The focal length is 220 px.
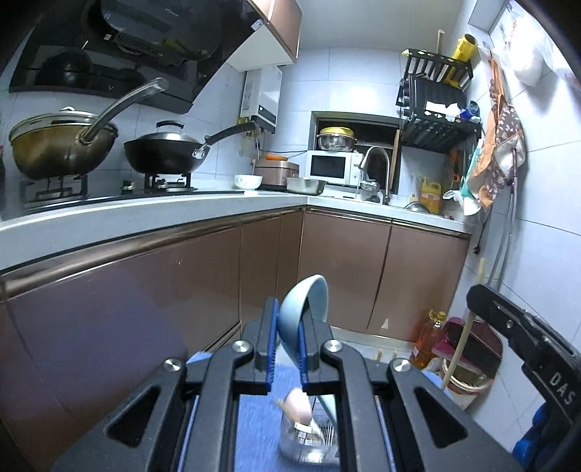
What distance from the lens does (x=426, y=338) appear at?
2.932 ft

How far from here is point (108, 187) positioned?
642mm

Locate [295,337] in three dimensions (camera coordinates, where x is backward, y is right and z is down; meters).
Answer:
(-0.096, 0.004, 0.042)

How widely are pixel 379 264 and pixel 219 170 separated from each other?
1.076 m

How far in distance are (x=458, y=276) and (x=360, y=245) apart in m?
0.577

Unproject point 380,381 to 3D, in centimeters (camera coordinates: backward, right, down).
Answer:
(-6.2, 3.3, 4.8)

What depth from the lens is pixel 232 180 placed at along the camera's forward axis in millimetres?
1434

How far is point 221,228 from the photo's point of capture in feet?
1.672

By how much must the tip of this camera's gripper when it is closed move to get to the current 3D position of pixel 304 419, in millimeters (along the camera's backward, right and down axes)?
(-62, 20, 161)

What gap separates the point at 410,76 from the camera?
844 mm

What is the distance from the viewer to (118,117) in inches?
22.78

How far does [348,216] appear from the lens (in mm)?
1069

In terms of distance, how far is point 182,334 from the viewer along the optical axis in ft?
1.387

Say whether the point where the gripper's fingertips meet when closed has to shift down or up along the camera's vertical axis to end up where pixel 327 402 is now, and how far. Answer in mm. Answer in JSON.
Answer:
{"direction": "down", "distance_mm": 57}

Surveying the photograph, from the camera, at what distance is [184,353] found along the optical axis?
429mm

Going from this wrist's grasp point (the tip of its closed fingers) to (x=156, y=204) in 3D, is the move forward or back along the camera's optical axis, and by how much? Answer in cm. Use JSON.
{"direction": "forward", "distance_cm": 18.3}

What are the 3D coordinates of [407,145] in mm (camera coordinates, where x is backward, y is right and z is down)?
(-1322, 870, -712)

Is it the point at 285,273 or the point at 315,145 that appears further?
the point at 315,145

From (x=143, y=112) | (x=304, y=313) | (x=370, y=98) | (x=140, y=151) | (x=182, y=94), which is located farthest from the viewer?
(x=370, y=98)

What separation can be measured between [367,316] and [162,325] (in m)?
1.059

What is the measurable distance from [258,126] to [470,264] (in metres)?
1.568

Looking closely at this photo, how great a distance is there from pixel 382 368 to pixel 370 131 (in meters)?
1.863

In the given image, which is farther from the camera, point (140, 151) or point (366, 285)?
point (366, 285)

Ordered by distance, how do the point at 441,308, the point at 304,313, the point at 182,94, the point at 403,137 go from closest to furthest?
the point at 304,313 → the point at 182,94 → the point at 441,308 → the point at 403,137

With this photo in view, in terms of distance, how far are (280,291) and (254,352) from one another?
948 mm

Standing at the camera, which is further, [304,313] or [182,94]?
[182,94]

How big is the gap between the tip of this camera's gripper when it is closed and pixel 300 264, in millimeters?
1088
